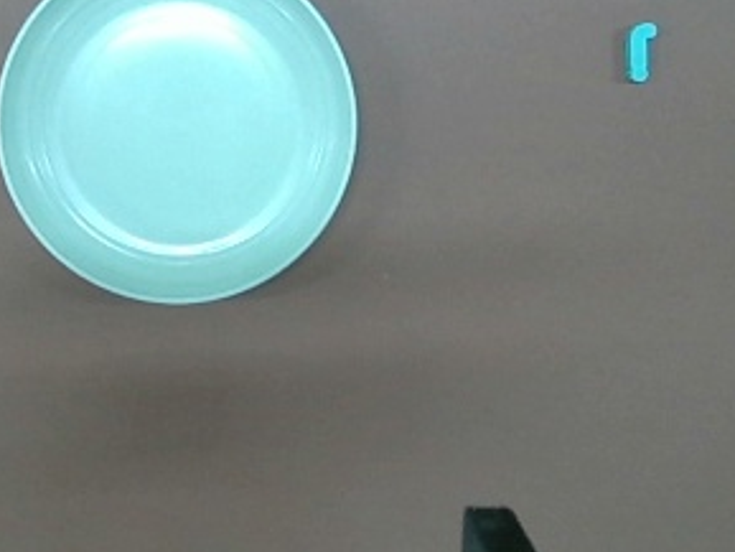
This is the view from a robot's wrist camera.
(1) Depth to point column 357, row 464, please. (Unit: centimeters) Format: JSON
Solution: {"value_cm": 60.6}
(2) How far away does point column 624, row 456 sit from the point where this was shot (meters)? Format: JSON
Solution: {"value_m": 0.627}
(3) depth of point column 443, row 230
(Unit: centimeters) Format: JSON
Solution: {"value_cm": 58.1}
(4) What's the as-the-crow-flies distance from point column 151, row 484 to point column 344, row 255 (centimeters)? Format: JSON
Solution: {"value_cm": 17.9}
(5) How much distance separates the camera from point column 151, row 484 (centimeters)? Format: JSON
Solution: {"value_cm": 59.3}
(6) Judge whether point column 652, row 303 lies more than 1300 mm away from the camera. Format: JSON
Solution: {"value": false}
